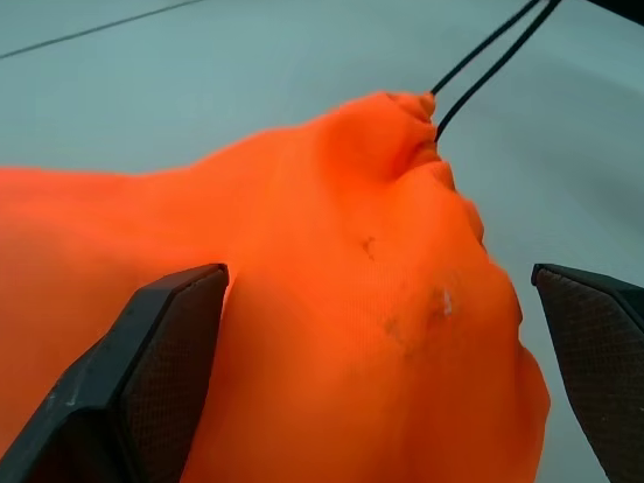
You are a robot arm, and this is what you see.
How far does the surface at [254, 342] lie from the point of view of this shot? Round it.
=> The distance between the lens and the surface at [254, 342] is 9 cm.
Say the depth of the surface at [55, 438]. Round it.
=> The distance from the camera to the surface at [55, 438] is 5 cm.
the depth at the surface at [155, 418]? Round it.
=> Relative to the camera, the surface at [155, 418] sits at a depth of 7 cm.
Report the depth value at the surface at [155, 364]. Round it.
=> Along the camera's viewing axis, the surface at [155, 364] is 7 cm out.
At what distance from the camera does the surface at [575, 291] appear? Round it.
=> The surface at [575, 291] appears at a camera distance of 9 cm.
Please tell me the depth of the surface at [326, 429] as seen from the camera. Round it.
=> From the lens, the surface at [326, 429] is about 8 cm away.
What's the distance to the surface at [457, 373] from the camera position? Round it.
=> The camera is separated from the surface at [457, 373] by 8 cm.
